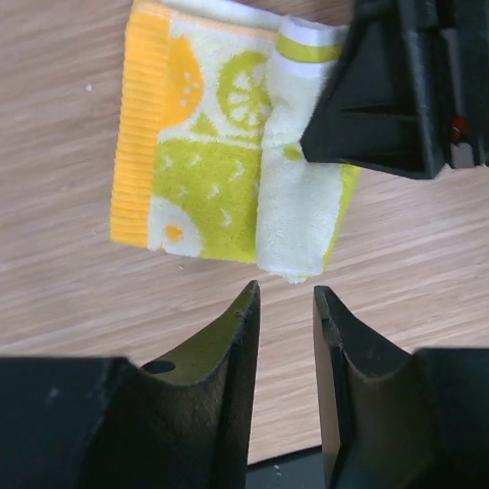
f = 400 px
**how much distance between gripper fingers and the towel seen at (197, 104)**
Approximately 12.0 centimeters

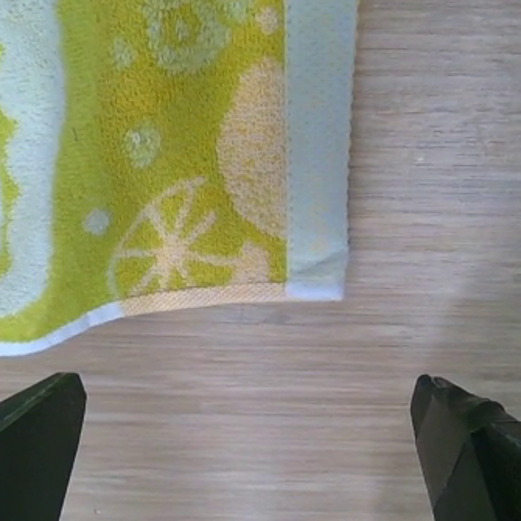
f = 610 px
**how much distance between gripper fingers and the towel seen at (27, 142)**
Approximately 10.3 centimeters

